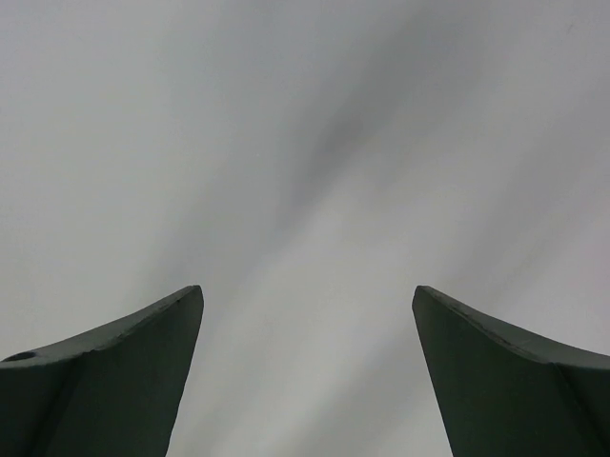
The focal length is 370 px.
Between pixel 353,95 and pixel 315,287, how far is it? In centimeters, please. Digits only. 14.0
Would you say pixel 315,287 or pixel 141,346 is farther from the camera? pixel 315,287
Where along the depth axis is pixel 126,337, counting from the camera? In centimeters, please. Digits only. 8.6
Answer this for the image: pixel 548,418 closer to the camera than pixel 225,163? True or false? true
depth from camera for pixel 433,182
In centimeters, please. Digits only. 25.9
